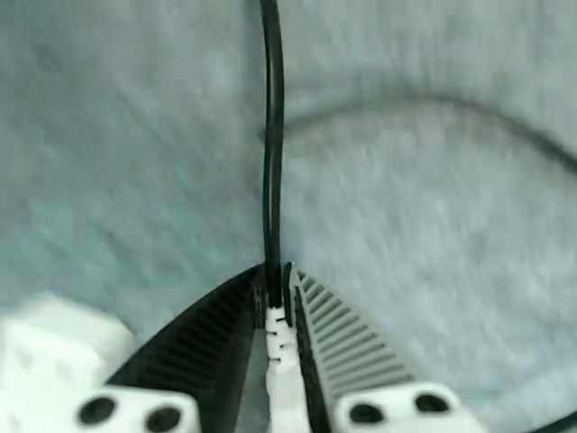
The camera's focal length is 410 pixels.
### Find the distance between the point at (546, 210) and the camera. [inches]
Depth: 4.8 in.

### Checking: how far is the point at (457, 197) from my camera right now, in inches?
The point at (457, 197) sits about 4.9 in away.

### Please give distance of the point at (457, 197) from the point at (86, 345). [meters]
About 0.120 m, straight-line.

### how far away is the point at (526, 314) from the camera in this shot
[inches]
Around 4.9 in.

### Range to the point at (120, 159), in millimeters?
Roughly 130 mm from the viewpoint.

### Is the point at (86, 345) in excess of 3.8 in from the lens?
Yes.

